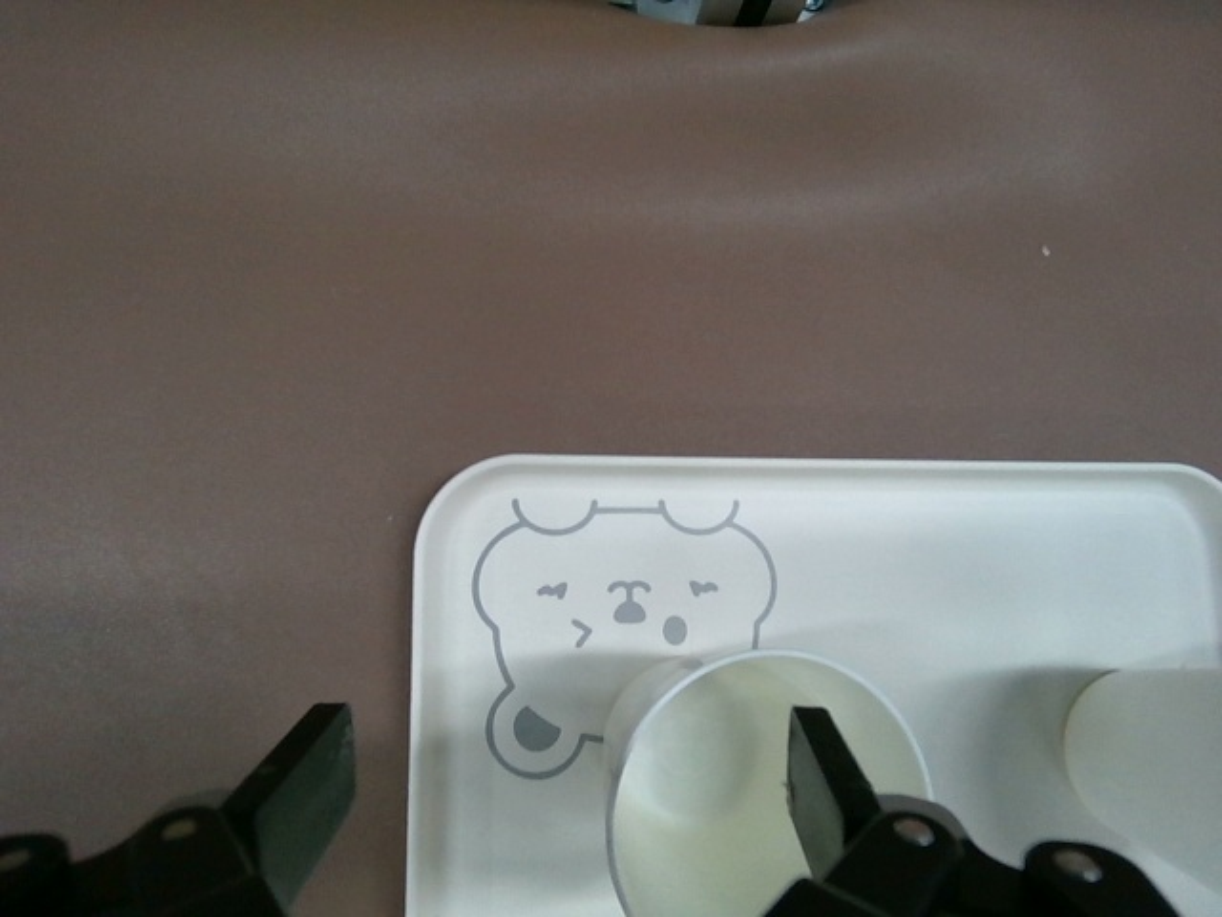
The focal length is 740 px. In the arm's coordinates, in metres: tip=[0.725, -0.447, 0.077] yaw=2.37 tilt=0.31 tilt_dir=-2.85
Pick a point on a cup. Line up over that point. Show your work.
Cup: pixel (701, 839)
Where the gripper would land: (550, 701)
Error right in the picture ≈ 0.048 m
Error up in the picture ≈ -0.045 m
Picture right, in the arm's axes = (cos(yaw), sin(yaw)) = (cos(2.37), sin(2.37)) = (-0.717, 0.697)
Picture up, in the arm's axes = (-sin(yaw), cos(yaw)) = (-0.697, -0.717)
Move = error right × picture right + error up × picture up = 0.048 × (-0.717, 0.697) + (-0.045) × (-0.697, -0.717) = (-0.003, 0.066) m
Goal = tip + move = (0.725, -0.447) + (-0.003, 0.066) = (0.722, -0.381) m
Distance to move = √((-0.003)² + 0.066²) = 0.066 m
Lined up to begin with (within 0.02 m)? 0.066 ≥ 0.02, so no
